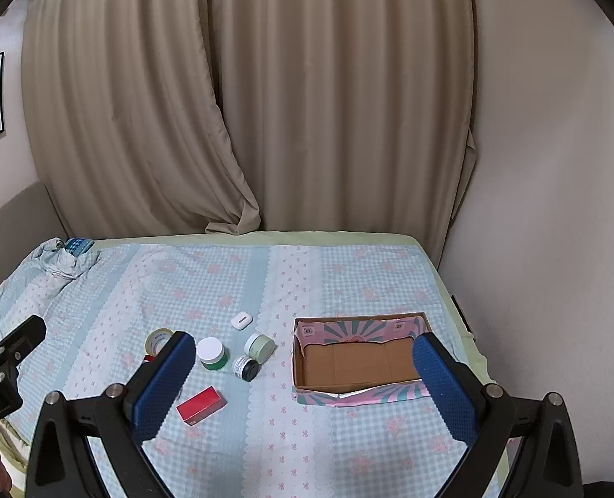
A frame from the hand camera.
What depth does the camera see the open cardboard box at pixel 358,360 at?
That's 56.7 centimeters.
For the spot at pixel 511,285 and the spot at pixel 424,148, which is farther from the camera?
It would be the spot at pixel 424,148.
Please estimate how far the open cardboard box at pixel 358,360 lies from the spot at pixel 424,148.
Looks like 76.0 centimeters.
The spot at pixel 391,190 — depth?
It's roughly 100.0 centimeters from the lens.
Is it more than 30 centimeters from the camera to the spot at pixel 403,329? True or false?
True
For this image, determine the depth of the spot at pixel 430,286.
Close to 74.4 centimeters.
